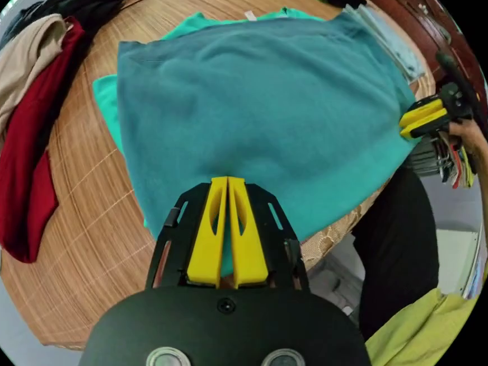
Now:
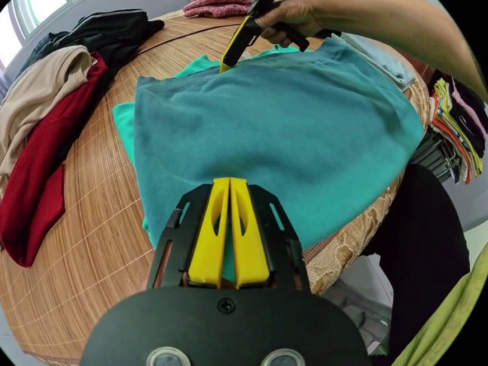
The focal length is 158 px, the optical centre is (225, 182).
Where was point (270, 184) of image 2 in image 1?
[268, 182]
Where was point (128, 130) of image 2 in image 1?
[112, 112]
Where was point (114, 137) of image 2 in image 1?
[97, 116]
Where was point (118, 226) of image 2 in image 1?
[116, 218]
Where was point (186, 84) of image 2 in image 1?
[177, 52]
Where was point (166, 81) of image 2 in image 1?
[153, 46]
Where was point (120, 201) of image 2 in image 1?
[114, 191]
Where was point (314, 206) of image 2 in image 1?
[307, 207]
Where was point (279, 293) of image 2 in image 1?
on the gripper
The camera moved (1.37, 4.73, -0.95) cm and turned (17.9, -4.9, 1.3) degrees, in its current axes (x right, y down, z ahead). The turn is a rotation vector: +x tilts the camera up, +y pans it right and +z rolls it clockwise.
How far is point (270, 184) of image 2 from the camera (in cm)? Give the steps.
In image 1: (268, 182)
Lens distortion: small
Corrected for the turn = (268, 182) rotated by (-17.9, 4.9, -1.3) degrees = (286, 233)
Shift in y = 233 − 184 = 49 px
Pixels from centre = 233 − 182 = 51 px
Depth = (focal length × move down − pixels from centre × move ahead) ÷ shift = (158 × 4.73 − 51 × (-0.95)) ÷ 49 = (747.34 − (-48.45)) ÷ 49 = 795.79 ÷ 49 = 16.2 cm
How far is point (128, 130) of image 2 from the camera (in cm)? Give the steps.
In image 1: (112, 112)
Lens distortion: too large to triangulate
Depth ≈ 20.8 cm
